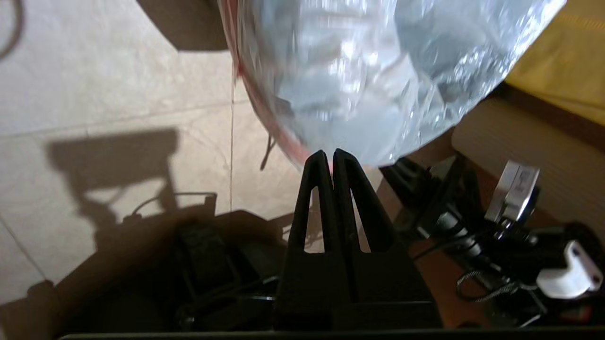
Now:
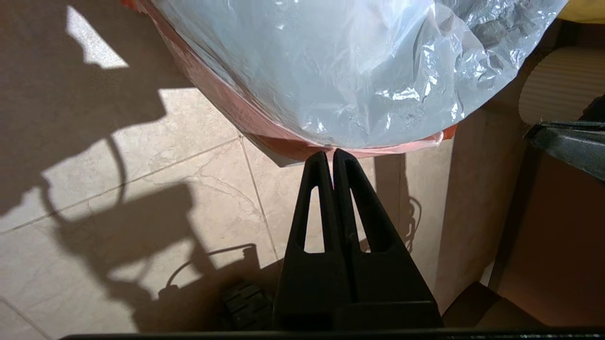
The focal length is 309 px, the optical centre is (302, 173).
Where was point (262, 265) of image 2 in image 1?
[216, 213]
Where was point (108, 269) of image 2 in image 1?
[86, 189]
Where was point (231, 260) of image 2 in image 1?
[193, 203]
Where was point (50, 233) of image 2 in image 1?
[44, 146]
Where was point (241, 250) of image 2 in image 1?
[203, 196]
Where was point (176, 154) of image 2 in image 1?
[175, 104]
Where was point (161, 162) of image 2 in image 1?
[161, 107]
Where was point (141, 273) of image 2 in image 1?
[113, 198]
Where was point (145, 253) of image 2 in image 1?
[122, 182]
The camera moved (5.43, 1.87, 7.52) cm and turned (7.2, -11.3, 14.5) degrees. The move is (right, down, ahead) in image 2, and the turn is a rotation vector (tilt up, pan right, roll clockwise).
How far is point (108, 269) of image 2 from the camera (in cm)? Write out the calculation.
Same point in image 1: (86, 189)
Lens distortion: small
With the camera's turn undone = (86, 189) rotated by (-7.2, 11.3, -14.5) degrees = (177, 267)
Shift in x = 177 − 108 = 69 px
Pixels from centre = 177 − 302 = -125 px
Depth = (focal length × move right − pixels from centre × move ahead) / shift = (309 × 5.43 − (-125) × 7.52) / 69 = (1677.87 − (-940)) / 69 = 2617.87 / 69 = 37.9 cm
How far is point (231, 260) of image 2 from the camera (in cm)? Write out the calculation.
Same point in image 1: (193, 203)
Lens distortion: small
With the camera's turn undone = (193, 203) rotated by (-7.2, 11.3, -14.5) degrees = (271, 259)
Shift in x = 271 − 231 = 40 px
Pixels from centre = 271 − 302 = -31 px
Depth = (focal length × move right − pixels from centre × move ahead) / shift = (309 × 5.43 − (-31) × 7.52) / 40 = (1677.87 − (-233.12)) / 40 = 1910.99 / 40 = 47.8 cm
